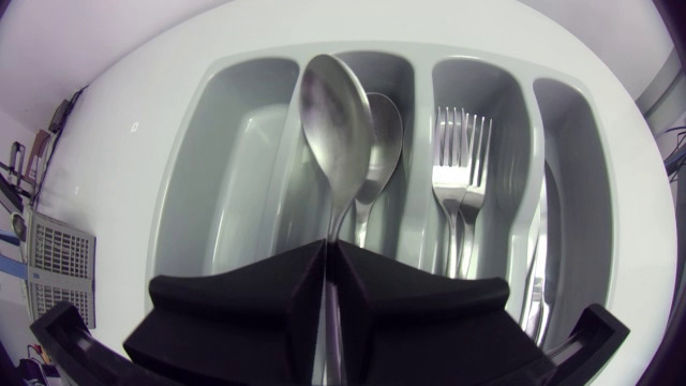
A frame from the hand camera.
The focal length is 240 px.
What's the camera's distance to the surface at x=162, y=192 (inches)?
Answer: 5.0in
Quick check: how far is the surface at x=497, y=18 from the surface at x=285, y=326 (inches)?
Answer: 13.2in
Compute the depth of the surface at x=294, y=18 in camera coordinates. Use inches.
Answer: 9.7in
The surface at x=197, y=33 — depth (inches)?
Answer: 11.9in
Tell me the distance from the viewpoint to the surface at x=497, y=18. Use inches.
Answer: 7.5in
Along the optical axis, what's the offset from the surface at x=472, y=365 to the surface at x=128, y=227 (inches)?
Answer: 6.7in
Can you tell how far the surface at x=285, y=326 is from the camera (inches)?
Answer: 1.6in
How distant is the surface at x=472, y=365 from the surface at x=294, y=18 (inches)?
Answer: 12.8in
